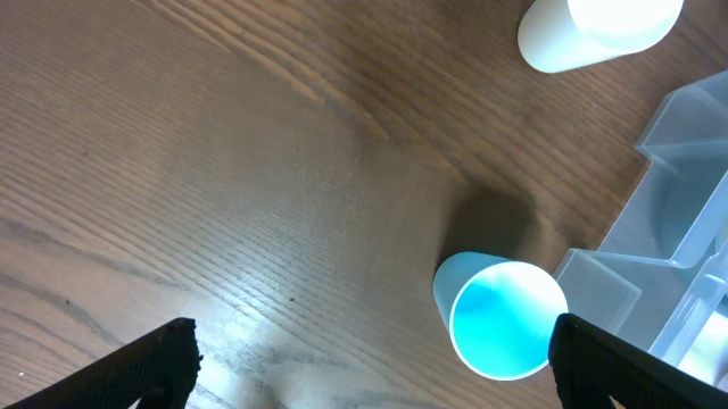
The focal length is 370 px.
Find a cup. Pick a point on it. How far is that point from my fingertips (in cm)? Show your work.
Where the fingertips would meet: pixel (362, 335), depth ~ 9.5 cm
Cup: pixel (577, 33), depth ~ 22.3 cm
Ahead = object depth - fingertip depth = 22.3 - 9.5 = 12.8 cm
Right of the fingertips ~ 13.0 cm
Down from the fingertips ~ -13.8 cm
Straight-line distance = sqrt(ahead**2 + right**2 + down**2) = sqrt(12.8**2 + 13.0**2 + (-13.8)**2) = 22.9 cm
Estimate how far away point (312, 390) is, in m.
0.31
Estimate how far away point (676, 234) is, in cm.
32.2
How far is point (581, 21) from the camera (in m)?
0.22
